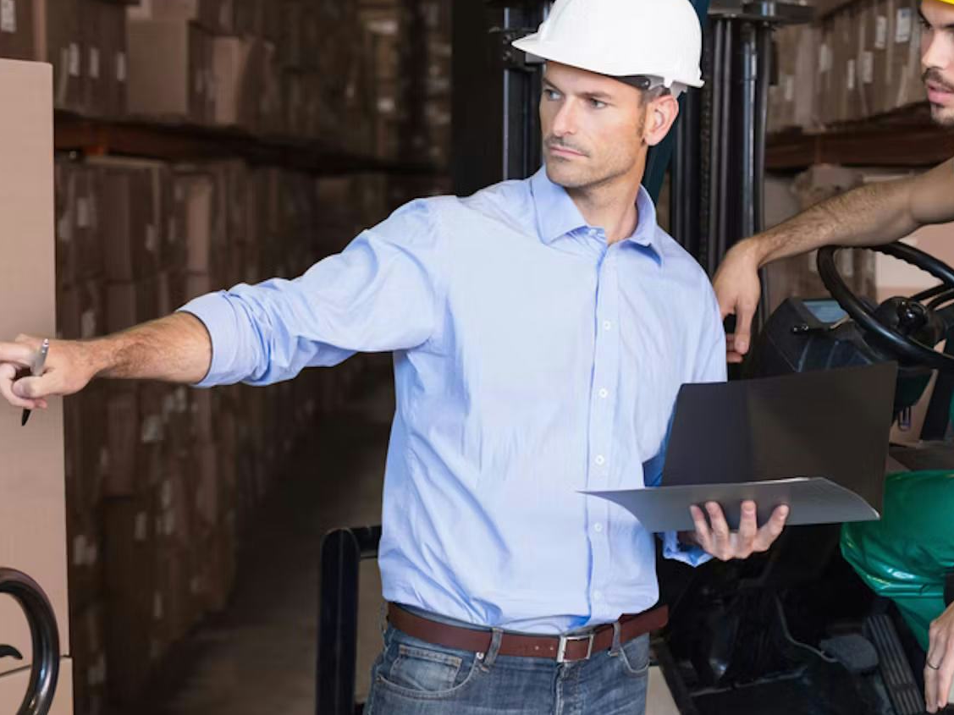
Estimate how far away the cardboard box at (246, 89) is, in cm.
616.8
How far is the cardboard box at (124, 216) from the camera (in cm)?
512.9
